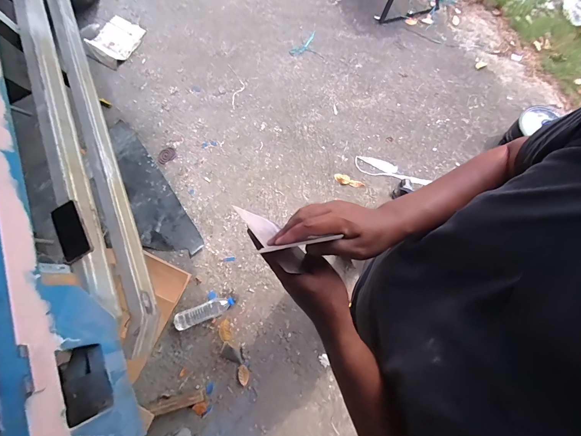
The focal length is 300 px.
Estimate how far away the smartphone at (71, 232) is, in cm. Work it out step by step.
Opposite edges: (60, 205), (80, 259)
Real span across the line of sight: about 15.4 cm
Apparent span = sqrt((80 - 60)^2 + (259 - 205)^2) = 58 px
Distance = focal length * real span / apparent span = 300 * 15.4 / 58 = 79.7 cm
